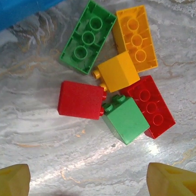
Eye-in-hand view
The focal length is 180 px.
How much more forward travel do the fingers need to be level with the red brick located at (81, 99)? Answer in a sentence. The forward offset of the red brick located at (81, 99) from the gripper's fingertips along the gripper's pointing direction is 8.1 centimeters.
Please estimate how far the green brick located at (125, 119) lies ahead of the gripper tips along its pointing axis. Answer in a sentence. Projected onto the approach axis, the distance from the fingertips to the green brick located at (125, 119) comes to 8.4 centimeters.
Is the green brick located at (125, 119) on the gripper's line, within 2 centimeters? no
Estimate the left/right move needed to align the gripper with the red brick located at (81, 99). Answer in a sentence. The arm's lateral step to align the jaws with the red brick located at (81, 99) is 0.6 centimeters left.
wrist camera vertical offset from the gripper axis to the red brick located at (81, 99)
Answer in a sentence. In the gripper frame, the vertical correction needed to align with the red brick located at (81, 99) is 0.8 centimeters up.
